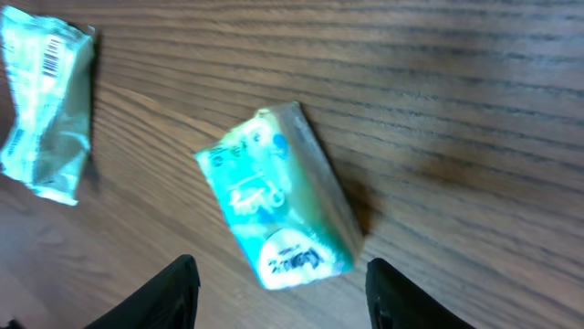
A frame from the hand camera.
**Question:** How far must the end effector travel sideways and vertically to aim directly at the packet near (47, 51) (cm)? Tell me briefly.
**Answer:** 15.5 cm left and 5.8 cm up.

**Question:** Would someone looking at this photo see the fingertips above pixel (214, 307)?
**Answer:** Yes.

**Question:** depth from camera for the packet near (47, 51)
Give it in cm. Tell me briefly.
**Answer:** Close to 18.7 cm.

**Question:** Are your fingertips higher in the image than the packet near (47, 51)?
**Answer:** No.

